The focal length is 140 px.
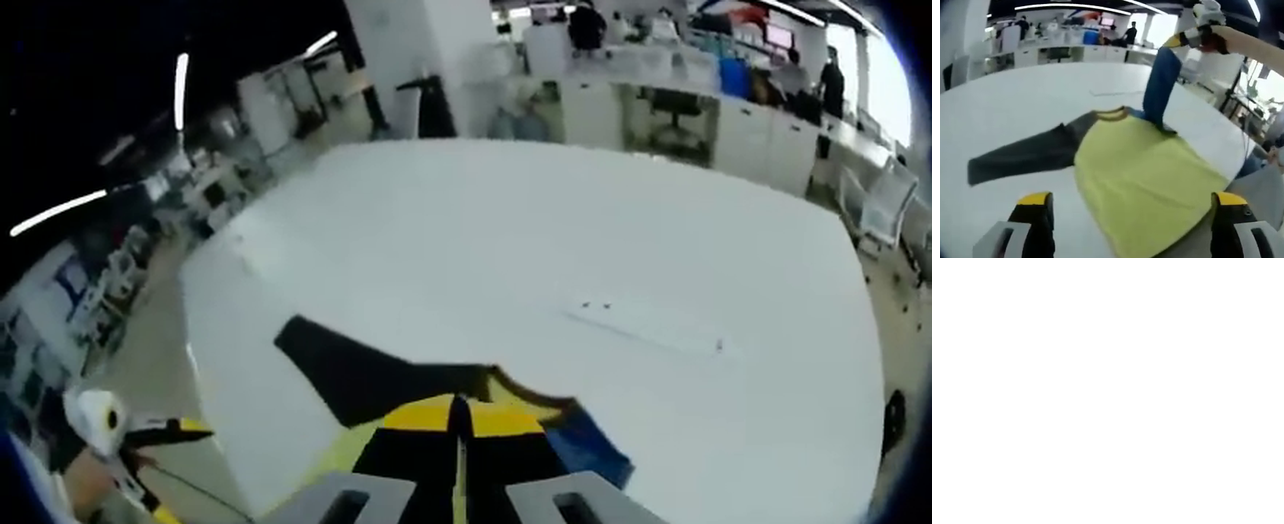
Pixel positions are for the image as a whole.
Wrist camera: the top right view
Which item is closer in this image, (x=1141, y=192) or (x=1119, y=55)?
(x=1141, y=192)

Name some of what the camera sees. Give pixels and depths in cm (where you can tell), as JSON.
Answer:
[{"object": "blue sleeve", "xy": [1158, 89]}, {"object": "long-sleeved shirt", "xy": [1132, 170], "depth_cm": 32.4}, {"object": "desk", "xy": [1009, 103], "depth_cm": 48.0}]

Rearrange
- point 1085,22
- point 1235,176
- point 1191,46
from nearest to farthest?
point 1191,46 → point 1235,176 → point 1085,22

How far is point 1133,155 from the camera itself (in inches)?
14.22

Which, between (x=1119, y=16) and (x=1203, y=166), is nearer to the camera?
(x=1203, y=166)

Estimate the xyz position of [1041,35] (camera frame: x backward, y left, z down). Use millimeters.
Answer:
(-3878, 2607, -3288)

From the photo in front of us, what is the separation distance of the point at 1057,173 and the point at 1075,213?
0.098m

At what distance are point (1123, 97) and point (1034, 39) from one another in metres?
5.235

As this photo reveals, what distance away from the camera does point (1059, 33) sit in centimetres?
182.1

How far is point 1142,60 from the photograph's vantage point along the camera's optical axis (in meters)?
2.307

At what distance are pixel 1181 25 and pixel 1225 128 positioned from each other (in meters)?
4.514

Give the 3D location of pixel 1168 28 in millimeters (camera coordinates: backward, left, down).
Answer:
(-4932, -2336, -4550)

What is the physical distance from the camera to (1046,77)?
0.723 meters

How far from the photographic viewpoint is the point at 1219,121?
62.6 centimetres

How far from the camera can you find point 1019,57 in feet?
5.605

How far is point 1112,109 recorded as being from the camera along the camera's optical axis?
533mm

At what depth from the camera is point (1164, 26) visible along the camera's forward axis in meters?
5.065

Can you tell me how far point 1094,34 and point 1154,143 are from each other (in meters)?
2.451
